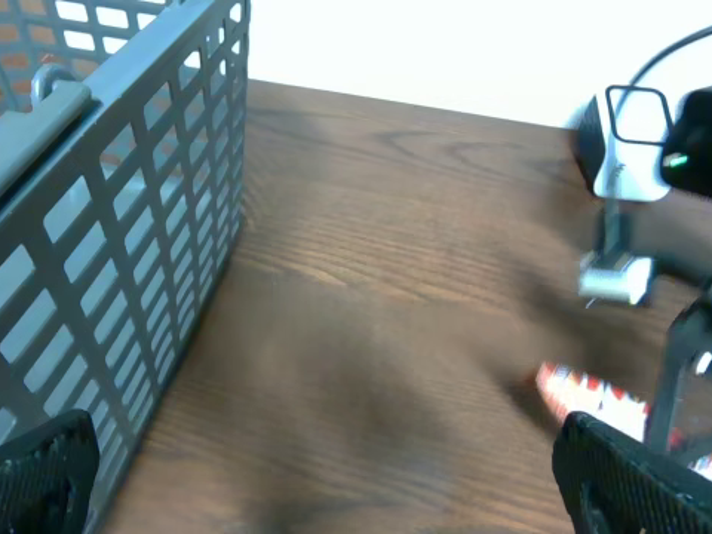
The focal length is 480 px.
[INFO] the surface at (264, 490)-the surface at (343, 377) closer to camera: The surface at (264, 490).
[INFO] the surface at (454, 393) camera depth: 39.6 centimetres.
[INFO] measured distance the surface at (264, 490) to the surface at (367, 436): 8.4 centimetres.
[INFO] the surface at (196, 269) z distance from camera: 33.7 centimetres.
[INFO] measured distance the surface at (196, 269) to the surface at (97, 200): 16.2 centimetres.
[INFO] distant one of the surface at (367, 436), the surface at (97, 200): The surface at (367, 436).
